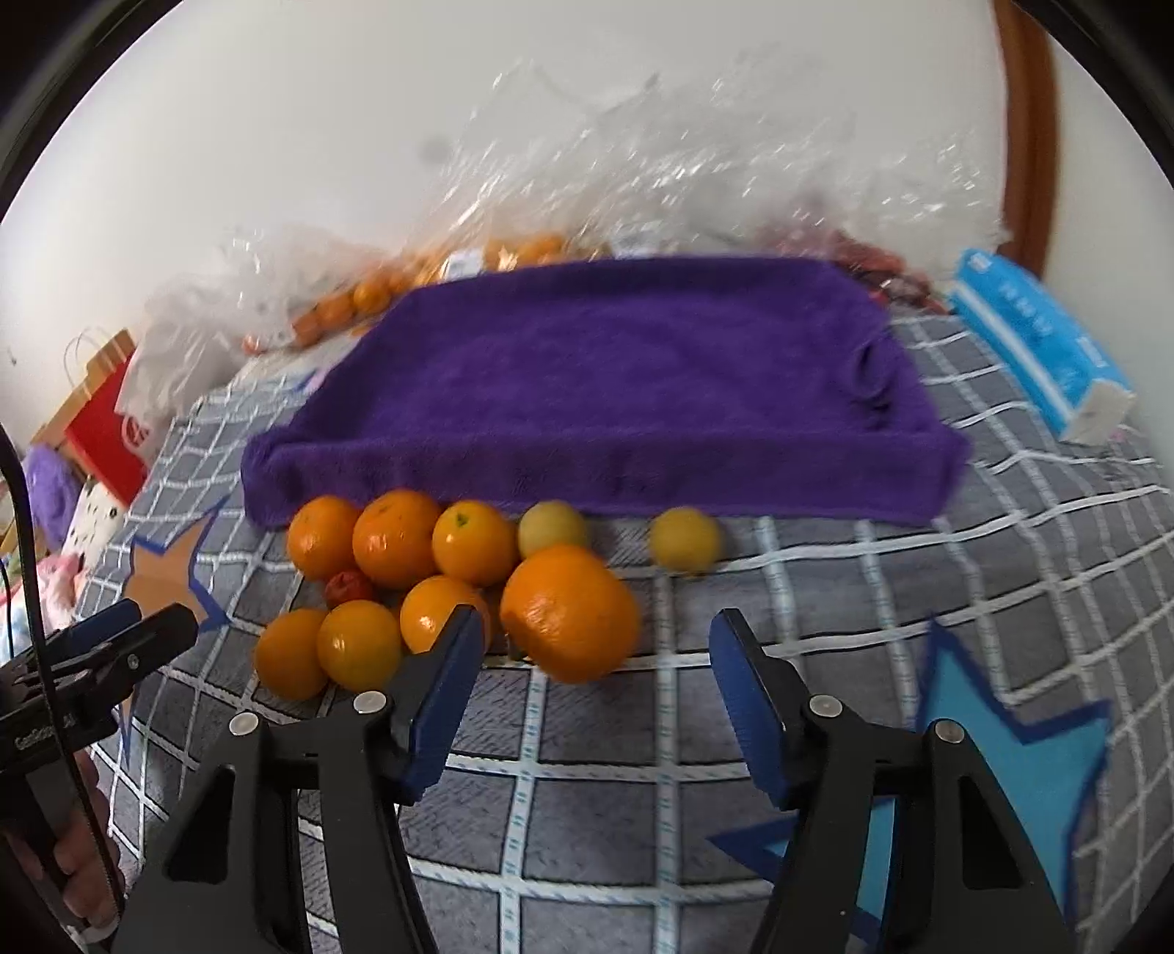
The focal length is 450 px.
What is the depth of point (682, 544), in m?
0.156
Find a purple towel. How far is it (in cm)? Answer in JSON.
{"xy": [719, 385], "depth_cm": 23.1}
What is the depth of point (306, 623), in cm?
14.2
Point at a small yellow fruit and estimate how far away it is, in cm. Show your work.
Pixel: (687, 538)
Endpoints: (649, 540), (721, 540)
Span in the image = 721 - 649 = 72 px
True span ≈ 2.6 cm
Distance from the camera = focal length × true span / span in the image = 450 × 2.6 / 72 = 16.2 cm
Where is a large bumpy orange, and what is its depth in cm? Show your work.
Pixel: (572, 617)
Endpoints: (521, 563), (618, 664)
Span in the image = √((618 - 521)² + (664 - 563)²) = 140 px
True span ≈ 4.2 cm
Distance from the camera = focal length × true span / span in the image = 450 × 4.2 / 140 = 13.5 cm
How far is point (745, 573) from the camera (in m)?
0.159
